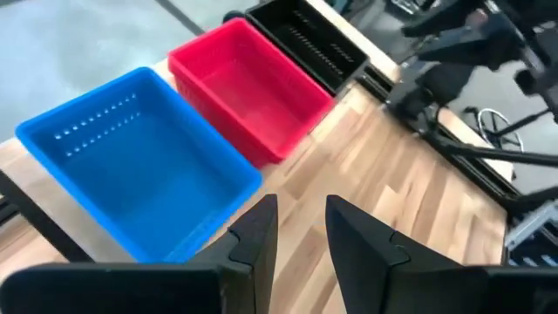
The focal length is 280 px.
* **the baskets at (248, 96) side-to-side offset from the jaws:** Left by 5 centimeters
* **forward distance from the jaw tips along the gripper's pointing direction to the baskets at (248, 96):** 29 centimeters
